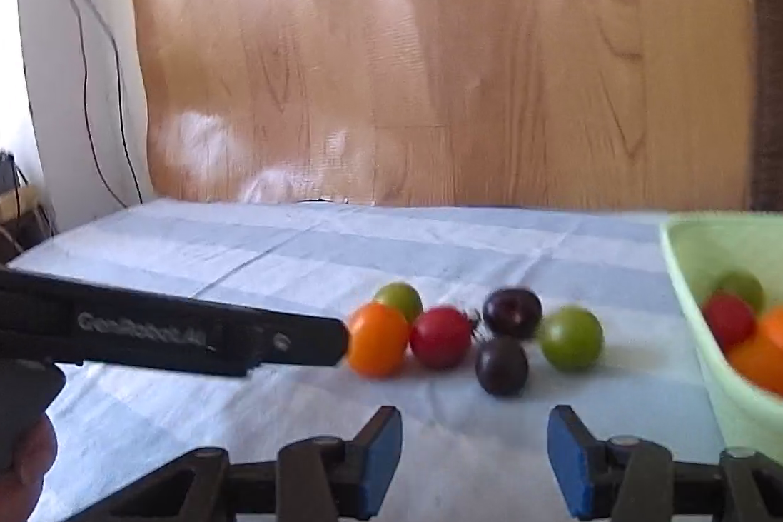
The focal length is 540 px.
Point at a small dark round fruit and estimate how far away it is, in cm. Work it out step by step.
Position in the image: (502, 363)
Endpoints: (502, 336), (502, 396)
Size in the image = 396 − 336 = 60 px
Physical size ≈ 2.5 cm
Depth = focal length × physical size ÷ size in the image = 540 × 2.5 ÷ 60 = 22.5 cm
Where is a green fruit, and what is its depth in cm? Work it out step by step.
Position in the image: (569, 338)
Endpoints: (541, 349), (602, 329)
Size in the image = √((602 − 541)² + (349 − 329)²) = 64 px
Physical size ≈ 2.8 cm
Depth = focal length × physical size ÷ size in the image = 540 × 2.8 ÷ 64 = 23.6 cm
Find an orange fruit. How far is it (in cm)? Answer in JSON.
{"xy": [756, 360], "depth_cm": 17.5}
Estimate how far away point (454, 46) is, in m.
0.449
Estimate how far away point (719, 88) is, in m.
0.375
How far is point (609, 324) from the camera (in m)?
0.271
